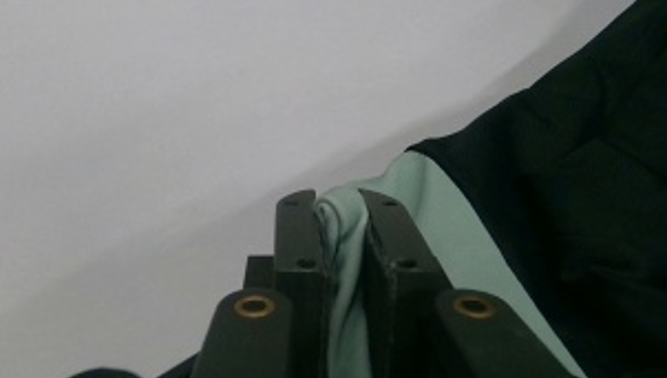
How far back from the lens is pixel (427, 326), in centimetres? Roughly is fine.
about 8 centimetres
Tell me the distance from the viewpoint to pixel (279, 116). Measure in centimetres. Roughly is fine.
about 20 centimetres
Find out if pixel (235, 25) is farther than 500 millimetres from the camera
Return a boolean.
false
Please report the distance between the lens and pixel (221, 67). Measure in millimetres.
about 208 millimetres
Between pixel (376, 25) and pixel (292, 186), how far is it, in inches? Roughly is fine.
about 4 inches
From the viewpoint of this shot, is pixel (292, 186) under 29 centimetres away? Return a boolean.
true
